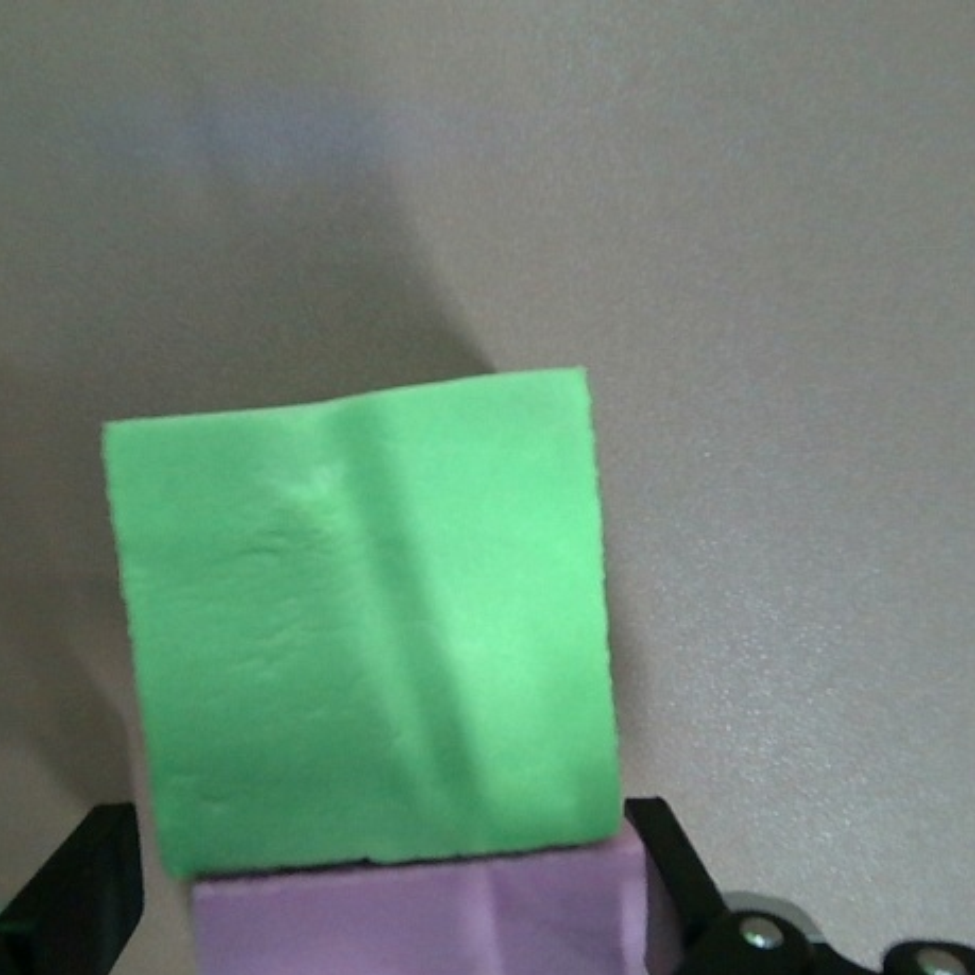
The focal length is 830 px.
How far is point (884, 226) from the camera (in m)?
0.152
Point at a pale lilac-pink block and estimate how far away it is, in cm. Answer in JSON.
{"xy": [534, 935], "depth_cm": 11.2}
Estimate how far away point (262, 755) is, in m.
0.107
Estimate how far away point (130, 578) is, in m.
0.104
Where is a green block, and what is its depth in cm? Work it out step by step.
Location: (364, 574)
Opposite edges: (134, 659), (604, 601)
Size in pixels = sqrt((604 - 134)**2 + (659 - 601)**2) = 474 px
True size ~ 6.0 cm
Depth = focal length * true size / size in pixels = 830 * 6.0 / 474 = 10.5 cm
